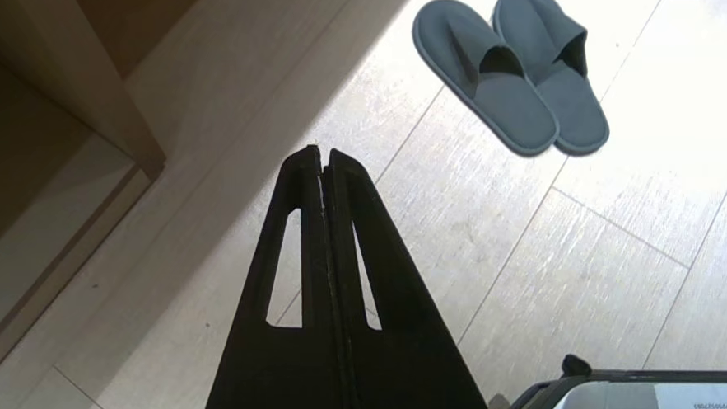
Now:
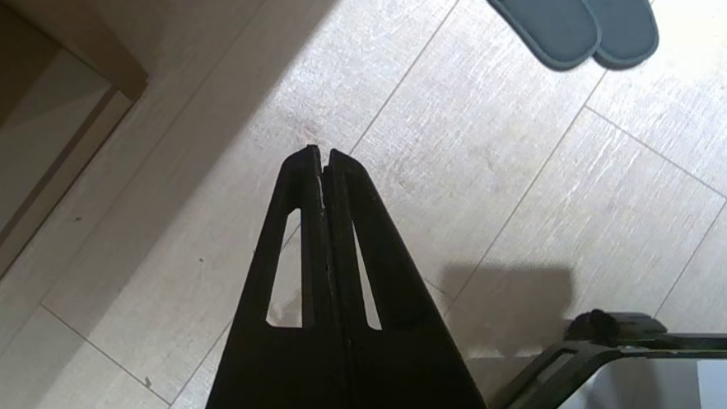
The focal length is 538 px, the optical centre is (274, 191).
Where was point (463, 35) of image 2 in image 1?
[440, 127]
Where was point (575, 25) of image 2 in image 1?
[536, 118]
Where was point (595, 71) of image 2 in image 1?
[558, 157]
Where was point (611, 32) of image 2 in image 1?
[567, 124]
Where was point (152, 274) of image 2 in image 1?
[161, 337]
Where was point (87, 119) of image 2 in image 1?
[112, 192]
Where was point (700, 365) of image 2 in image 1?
[657, 388]
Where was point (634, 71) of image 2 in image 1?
[592, 157]
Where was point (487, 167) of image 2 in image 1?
[469, 240]
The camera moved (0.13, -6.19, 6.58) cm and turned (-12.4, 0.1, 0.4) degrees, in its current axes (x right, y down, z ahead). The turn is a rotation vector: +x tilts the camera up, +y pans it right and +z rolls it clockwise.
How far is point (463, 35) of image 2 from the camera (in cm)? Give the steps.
Same point in image 1: (440, 127)
Lens distortion: small
With the camera's turn undone = (440, 127) rotated by (12.4, -0.1, -0.4) degrees = (447, 3)
Parallax in y = 3 - 35 = -32 px
Pixels from centre = 3 - 191 = -188 px
Depth = (focal length × move down - pixels from centre × move ahead) / parallax = (538 × (-6.19) - (-188) × 6.58) / (-32) = (-3330.22 - (-1237.04)) / (-32) = -2093.18 / (-32) = 65.4 cm
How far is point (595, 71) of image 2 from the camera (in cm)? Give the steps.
Same point in image 1: (558, 157)
Lens distortion: small
With the camera's turn undone = (558, 157) rotated by (12.4, -0.1, -0.4) degrees = (567, 35)
Parallax in y = 35 - 71 = -36 px
Pixels from centre = 35 - 191 = -156 px
Depth = (focal length × move down - pixels from centre × move ahead) / parallax = (538 × (-6.19) - (-156) × 6.58) / (-36) = (-3330.22 - (-1026.48)) / (-36) = -2303.74 / (-36) = 64.0 cm
